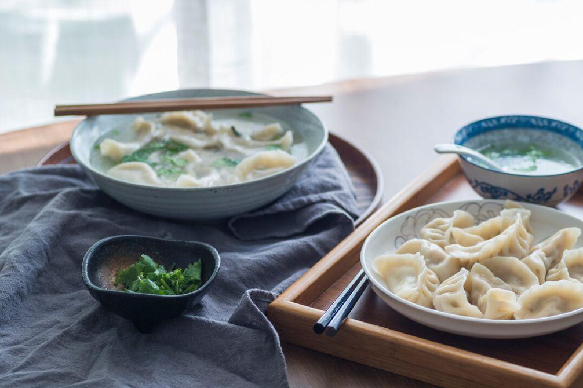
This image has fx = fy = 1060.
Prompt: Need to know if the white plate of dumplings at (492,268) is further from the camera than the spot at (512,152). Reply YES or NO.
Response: NO

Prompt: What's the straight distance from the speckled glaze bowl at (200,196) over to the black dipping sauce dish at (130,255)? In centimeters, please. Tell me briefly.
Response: Looks like 8.8 cm.

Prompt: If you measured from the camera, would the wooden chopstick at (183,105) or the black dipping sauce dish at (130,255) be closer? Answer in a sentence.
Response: That's the black dipping sauce dish.

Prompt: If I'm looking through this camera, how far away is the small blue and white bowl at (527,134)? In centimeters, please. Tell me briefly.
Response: Roughly 98.1 cm from the viewpoint.

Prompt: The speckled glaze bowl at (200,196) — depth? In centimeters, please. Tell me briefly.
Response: About 85.9 cm.

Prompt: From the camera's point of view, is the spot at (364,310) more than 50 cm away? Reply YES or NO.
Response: YES

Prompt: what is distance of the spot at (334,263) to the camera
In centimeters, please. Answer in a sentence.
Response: I'd estimate 82.1 cm.

